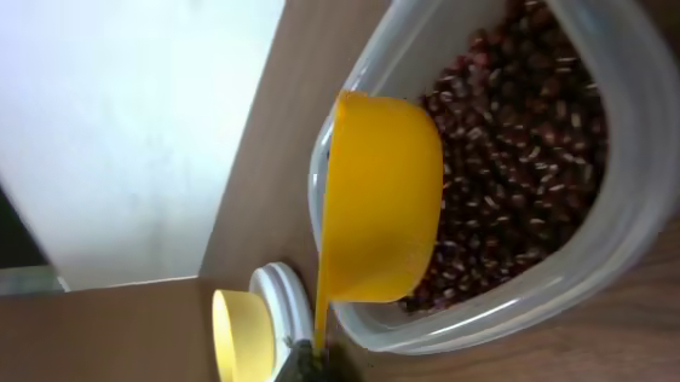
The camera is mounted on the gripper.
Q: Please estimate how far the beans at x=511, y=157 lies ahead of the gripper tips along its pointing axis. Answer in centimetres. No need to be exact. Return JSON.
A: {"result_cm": 7}
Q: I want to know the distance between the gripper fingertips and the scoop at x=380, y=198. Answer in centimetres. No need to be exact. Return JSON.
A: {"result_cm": 5}
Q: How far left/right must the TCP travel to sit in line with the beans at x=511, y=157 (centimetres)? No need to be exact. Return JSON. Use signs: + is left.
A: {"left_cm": -7}
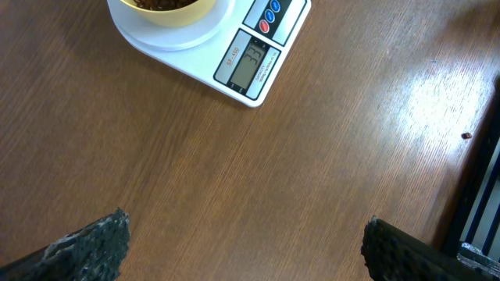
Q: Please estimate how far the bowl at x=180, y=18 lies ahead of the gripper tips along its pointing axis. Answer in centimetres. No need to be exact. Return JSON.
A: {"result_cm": 20}
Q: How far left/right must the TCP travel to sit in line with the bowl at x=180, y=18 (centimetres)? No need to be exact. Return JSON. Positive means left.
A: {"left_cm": 7}
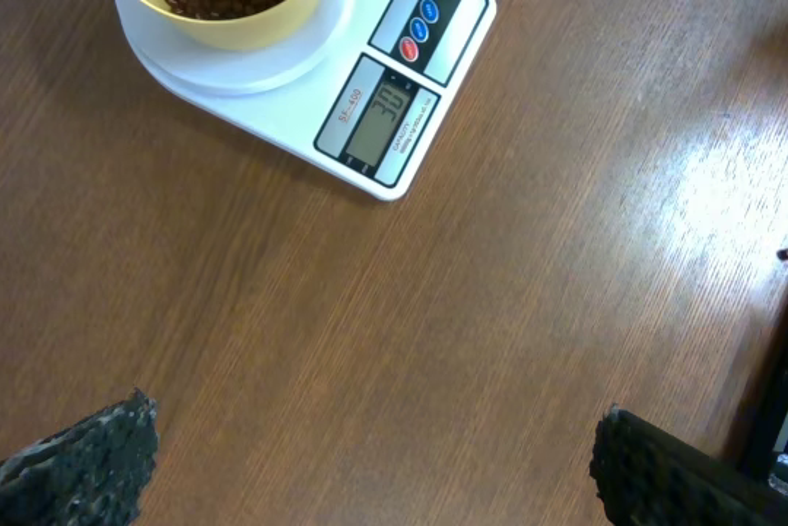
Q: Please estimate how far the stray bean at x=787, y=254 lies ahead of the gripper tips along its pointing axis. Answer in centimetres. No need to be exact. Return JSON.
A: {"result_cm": 21}
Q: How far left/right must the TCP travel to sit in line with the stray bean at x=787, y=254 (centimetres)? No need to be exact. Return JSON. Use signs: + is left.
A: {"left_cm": -26}
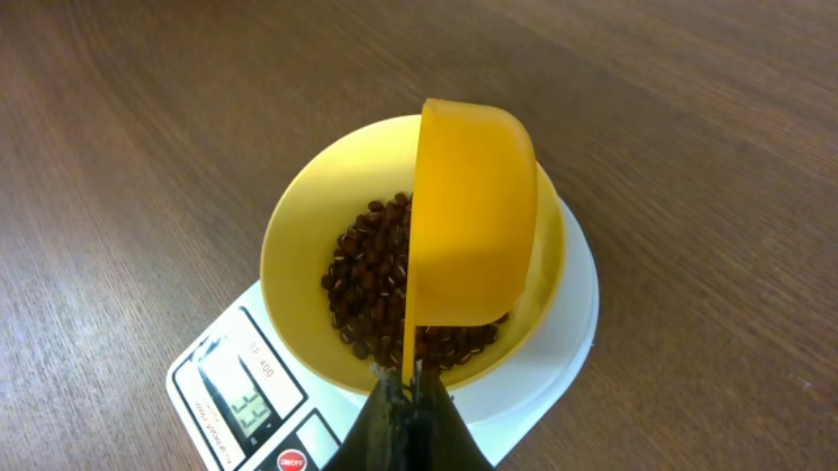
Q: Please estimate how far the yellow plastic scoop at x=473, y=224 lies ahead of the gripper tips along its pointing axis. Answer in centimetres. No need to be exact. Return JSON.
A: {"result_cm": 3}
